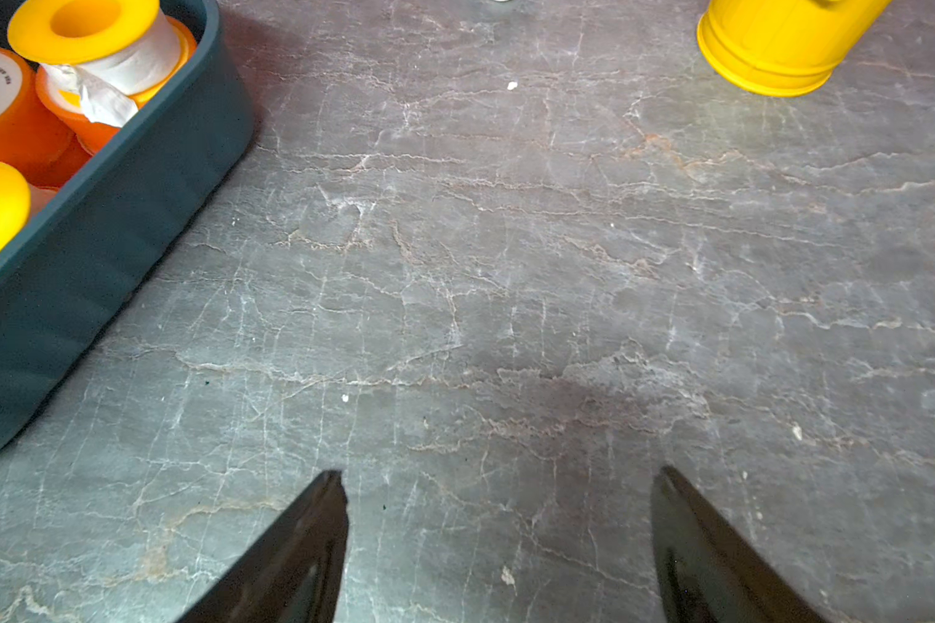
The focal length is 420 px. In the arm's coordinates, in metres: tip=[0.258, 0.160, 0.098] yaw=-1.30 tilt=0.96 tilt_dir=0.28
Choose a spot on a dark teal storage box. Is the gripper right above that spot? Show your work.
Dark teal storage box: at (58, 269)
Where the gripper would land: (495, 497)
Error right in the picture ≈ -0.172 m
Error up in the picture ≈ 0.069 m
Picture right, in the arm's axes = (cos(yaw), sin(yaw)) = (cos(-1.30), sin(-1.30)) = (0.267, -0.964)
Picture up, in the arm's axes = (-sin(yaw), cos(yaw)) = (0.964, 0.267)
Move = error right · picture right + error up · picture up = -0.172 · (0.267, -0.964) + 0.069 · (0.964, 0.267) = (0.021, 0.184) m
New position = tip + move = (0.258, 0.160) + (0.021, 0.184) = (0.279, 0.344) m
Length of the move = √(0.021² + 0.184²) = 0.185 m
Lined up (within 0.02 m)? 0.185 ≥ 0.02, so no
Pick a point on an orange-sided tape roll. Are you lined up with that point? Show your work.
Orange-sided tape roll: at (1, 108)
Where the gripper would land: (495, 497)
Error right in the picture ≈ -0.225 m
Error up in the picture ≈ 0.141 m
Picture right, in the arm's axes = (cos(yaw), sin(yaw)) = (cos(-1.30), sin(-1.30)) = (0.267, -0.964)
Picture up, in the arm's axes = (-sin(yaw), cos(yaw)) = (0.964, 0.267)
Move = error right · picture right + error up · picture up = -0.225 · (0.267, -0.964) + 0.141 · (0.964, 0.267) = (0.076, 0.255) m
New position = tip + move = (0.258, 0.160) + (0.076, 0.255) = (0.334, 0.415) m
Length of the move = √(0.076² + 0.255²) = 0.266 m
Lined up (within 0.02 m)? 0.266 ≥ 0.02, so no
